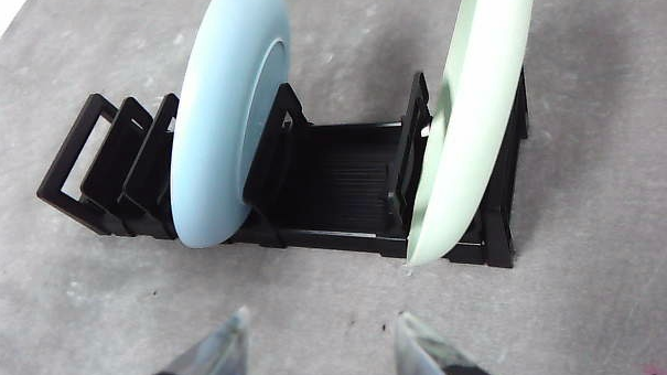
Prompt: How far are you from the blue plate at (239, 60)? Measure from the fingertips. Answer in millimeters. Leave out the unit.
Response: 195

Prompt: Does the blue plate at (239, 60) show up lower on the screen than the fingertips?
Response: no

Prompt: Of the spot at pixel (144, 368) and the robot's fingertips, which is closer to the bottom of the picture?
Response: the spot at pixel (144, 368)

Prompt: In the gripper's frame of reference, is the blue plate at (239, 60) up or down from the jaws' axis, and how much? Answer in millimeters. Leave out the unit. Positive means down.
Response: -60

